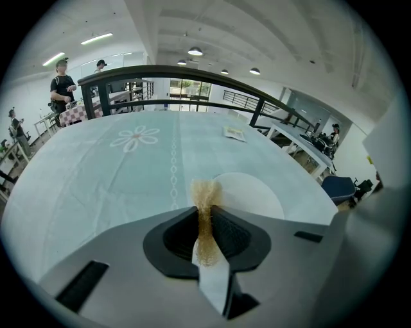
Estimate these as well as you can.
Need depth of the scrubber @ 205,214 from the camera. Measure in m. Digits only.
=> 0.103
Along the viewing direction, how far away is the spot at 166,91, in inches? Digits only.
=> 174.7
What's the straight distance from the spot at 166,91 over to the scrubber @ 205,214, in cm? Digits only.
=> 618.9
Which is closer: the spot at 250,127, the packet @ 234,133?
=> packet @ 234,133
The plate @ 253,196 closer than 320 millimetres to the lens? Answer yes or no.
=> yes
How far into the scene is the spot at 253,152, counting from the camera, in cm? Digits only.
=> 29.3
